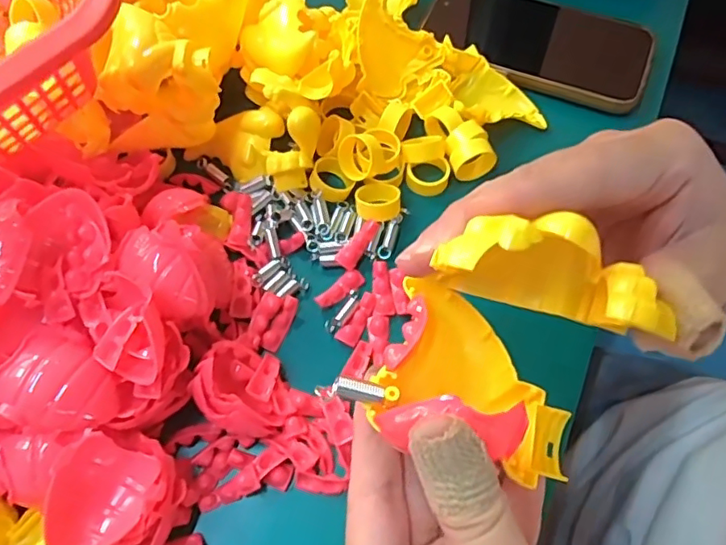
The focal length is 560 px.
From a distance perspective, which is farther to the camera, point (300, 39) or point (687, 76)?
point (687, 76)

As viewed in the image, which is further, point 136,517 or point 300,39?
point 300,39

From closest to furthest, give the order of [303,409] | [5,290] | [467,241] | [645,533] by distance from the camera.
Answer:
1. [467,241]
2. [5,290]
3. [303,409]
4. [645,533]

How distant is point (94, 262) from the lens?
24.0 centimetres

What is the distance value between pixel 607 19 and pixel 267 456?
13.91 inches

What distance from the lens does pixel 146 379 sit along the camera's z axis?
0.229 meters

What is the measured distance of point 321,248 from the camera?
309 millimetres

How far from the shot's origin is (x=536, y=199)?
162mm

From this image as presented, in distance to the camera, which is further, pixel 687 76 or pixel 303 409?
pixel 687 76

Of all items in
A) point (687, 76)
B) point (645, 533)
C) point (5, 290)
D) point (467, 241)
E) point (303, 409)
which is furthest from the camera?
point (687, 76)

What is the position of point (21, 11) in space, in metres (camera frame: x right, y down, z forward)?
(-0.164, -0.125, 0.269)

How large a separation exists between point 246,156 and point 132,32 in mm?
85

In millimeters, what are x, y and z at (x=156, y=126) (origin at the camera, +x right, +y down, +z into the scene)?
(-113, -80, 308)

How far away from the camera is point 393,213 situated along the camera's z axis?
1.032 feet

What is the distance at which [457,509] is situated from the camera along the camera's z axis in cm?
15.8

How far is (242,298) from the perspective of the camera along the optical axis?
11.53 inches

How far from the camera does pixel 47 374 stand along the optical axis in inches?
8.79

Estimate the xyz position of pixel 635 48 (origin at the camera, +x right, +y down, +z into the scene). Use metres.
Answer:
(0.187, -0.154, 0.385)

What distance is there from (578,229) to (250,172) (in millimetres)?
217

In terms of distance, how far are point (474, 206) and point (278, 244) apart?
6.63 inches

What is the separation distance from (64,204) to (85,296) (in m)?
0.041

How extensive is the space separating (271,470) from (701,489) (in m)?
0.226

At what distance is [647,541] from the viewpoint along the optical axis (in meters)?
0.300
